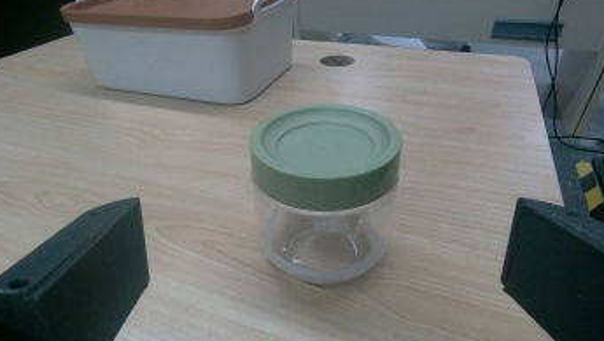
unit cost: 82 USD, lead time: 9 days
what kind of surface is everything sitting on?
A light wood-grain tabletop.
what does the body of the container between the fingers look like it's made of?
Clear plastic or glass
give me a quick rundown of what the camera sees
A clear container with a green lid sits between two dark gripper fingers on a table. Behind it on the left is a white bin with a brown lid. Some black cables and a yellow and black striped item are visible off the right side of the table.
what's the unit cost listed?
82 USD
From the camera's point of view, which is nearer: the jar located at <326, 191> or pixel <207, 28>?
The jar located at <326, 191>.
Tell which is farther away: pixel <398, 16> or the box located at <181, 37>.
Pixel <398, 16>.
